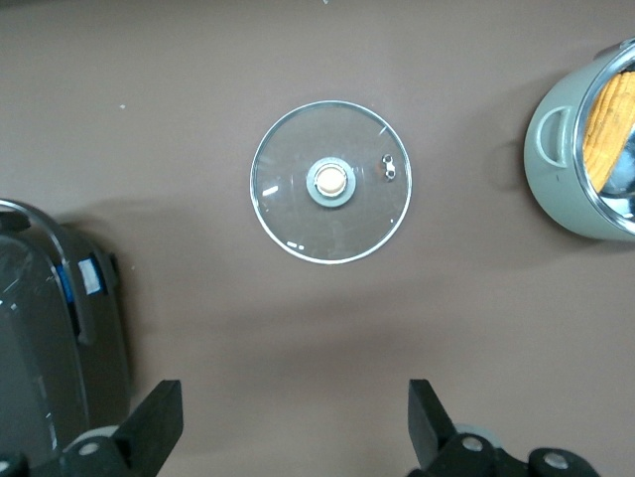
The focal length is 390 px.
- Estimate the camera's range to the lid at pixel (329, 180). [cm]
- About 54.4 centimetres.
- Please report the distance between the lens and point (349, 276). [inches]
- About 23.1 inches.
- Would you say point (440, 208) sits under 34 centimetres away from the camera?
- No.
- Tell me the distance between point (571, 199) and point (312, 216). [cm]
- About 34.8 centimetres.
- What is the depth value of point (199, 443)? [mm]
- About 614 millimetres.
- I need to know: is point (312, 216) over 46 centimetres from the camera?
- Yes.
